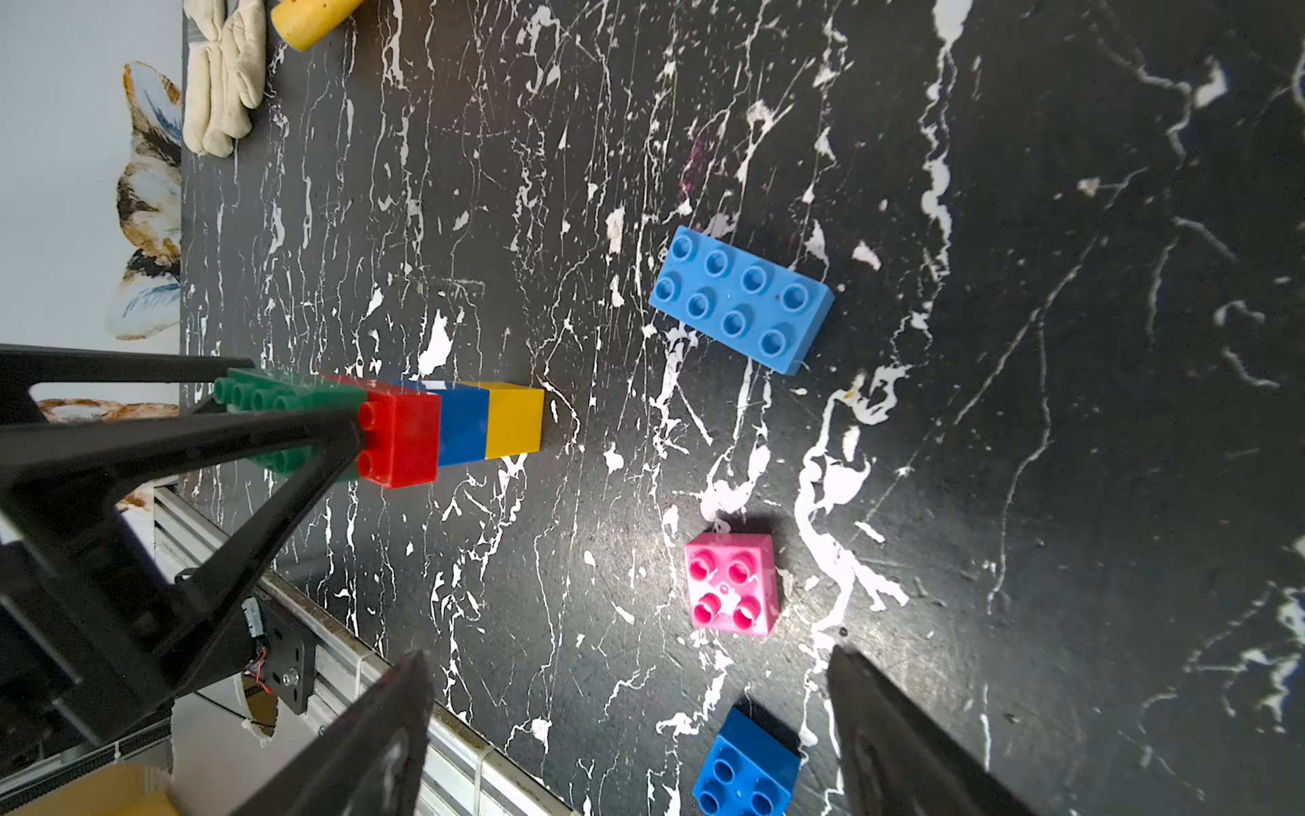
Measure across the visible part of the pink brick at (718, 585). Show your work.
Actual size ~ 3.4 cm
Edge pixels: (688, 588), (775, 581)
Size in the image = sqrt((775 - 688)**2 + (588 - 581)**2) = 87 px
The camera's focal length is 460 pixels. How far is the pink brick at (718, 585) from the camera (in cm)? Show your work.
Distance from the camera = focal length * actual size / size in the image = 460 * 3.4 / 87 = 18.0 cm
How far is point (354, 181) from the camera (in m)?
0.331
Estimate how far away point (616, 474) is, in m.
0.225
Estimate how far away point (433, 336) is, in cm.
29.1
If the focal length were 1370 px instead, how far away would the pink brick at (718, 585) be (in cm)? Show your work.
Distance from the camera = focal length * actual size / size in the image = 1370 * 3.4 / 87 = 53.5 cm
